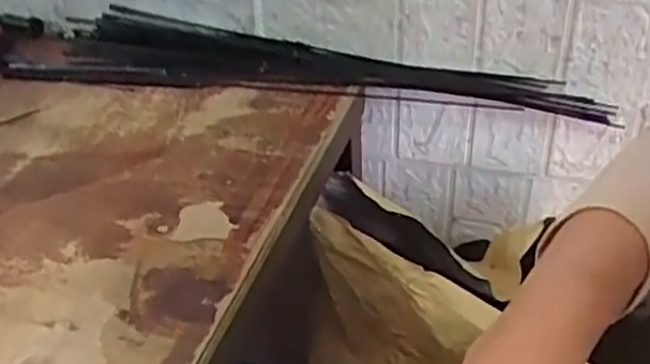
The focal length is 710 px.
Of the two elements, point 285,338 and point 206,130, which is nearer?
point 206,130

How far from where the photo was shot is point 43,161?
1.960 ft

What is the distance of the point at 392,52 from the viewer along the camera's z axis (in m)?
0.68

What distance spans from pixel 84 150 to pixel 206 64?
0.528 ft

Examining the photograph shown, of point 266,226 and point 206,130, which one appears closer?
point 266,226

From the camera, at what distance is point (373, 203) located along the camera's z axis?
675mm

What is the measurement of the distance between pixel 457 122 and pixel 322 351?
0.826ft

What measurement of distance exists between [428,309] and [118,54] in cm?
40.8

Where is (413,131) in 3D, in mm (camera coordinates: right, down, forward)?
(89, -51, 717)

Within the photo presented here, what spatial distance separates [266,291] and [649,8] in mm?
472

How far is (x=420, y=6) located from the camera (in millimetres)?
622

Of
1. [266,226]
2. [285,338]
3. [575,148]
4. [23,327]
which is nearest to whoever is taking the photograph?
[23,327]

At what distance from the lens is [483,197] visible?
74.3 centimetres

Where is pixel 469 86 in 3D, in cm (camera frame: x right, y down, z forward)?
(14.0, -9.3, 69.2)

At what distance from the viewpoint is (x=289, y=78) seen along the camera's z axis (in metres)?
0.67

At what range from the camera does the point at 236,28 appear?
728 millimetres

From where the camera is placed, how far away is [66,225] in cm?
52.8

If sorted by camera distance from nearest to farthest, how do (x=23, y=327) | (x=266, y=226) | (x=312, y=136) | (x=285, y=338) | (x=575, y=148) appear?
(x=23, y=327) < (x=266, y=226) < (x=312, y=136) < (x=575, y=148) < (x=285, y=338)

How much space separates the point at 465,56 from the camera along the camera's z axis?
650 millimetres

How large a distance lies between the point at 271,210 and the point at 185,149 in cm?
11.6

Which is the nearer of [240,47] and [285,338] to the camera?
[240,47]

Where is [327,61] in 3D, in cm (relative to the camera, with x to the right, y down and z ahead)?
(0.2, -11.1, 66.1)

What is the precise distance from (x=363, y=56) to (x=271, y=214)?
0.21m
